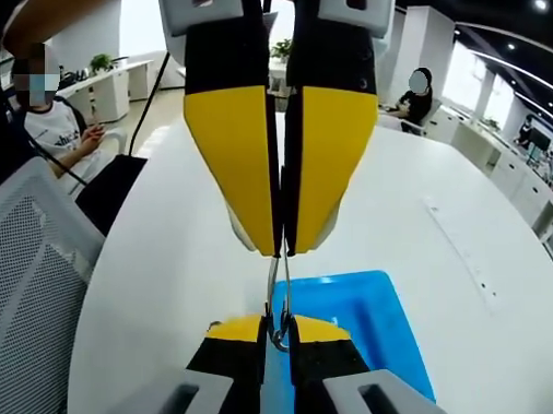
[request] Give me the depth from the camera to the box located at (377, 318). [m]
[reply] 0.209
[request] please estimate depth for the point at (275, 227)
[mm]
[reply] 66
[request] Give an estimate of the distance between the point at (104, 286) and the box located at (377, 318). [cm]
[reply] 31.5
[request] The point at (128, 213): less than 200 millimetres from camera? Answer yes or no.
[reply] No
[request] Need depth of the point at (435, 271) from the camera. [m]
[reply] 0.284
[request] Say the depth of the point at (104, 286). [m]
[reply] 0.209
